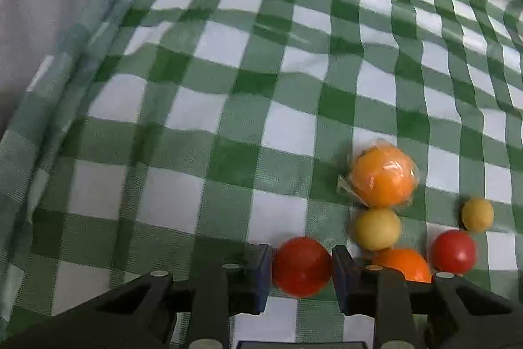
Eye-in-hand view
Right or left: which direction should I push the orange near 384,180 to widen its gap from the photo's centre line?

right

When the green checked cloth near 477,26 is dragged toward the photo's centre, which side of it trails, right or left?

right

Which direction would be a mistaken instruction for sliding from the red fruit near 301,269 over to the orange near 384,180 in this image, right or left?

left

